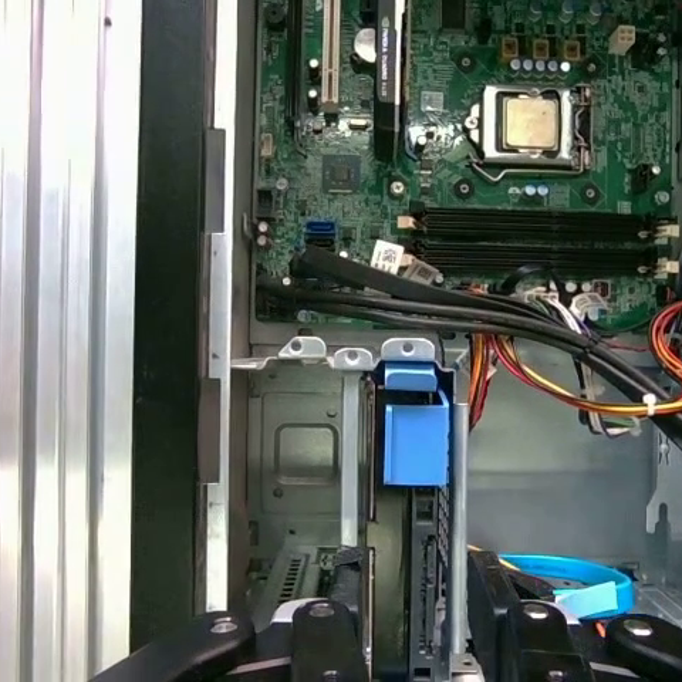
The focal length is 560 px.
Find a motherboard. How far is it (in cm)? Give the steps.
Pixel: (449, 142)
Opposite edges: (256, 160), (671, 164)
Size in the image = √((671 - 256)² + (164 - 160)²) = 415 px
Actual size ≈ 24.5 cm
Depth = focal length × actual size / size in the image = 560 × 24.5 / 415 = 33.1 cm
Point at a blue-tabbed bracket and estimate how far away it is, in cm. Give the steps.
Pixel: (418, 434)
Opposite edges: (417, 363), (417, 485)
Size in the image = 485 - 363 = 122 px
Actual size ≈ 4.0 cm
Depth = focal length × actual size / size in the image = 560 × 4.0 / 122 = 18.4 cm
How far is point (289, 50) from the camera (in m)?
0.320
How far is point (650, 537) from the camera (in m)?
0.344
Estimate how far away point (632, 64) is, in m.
0.331
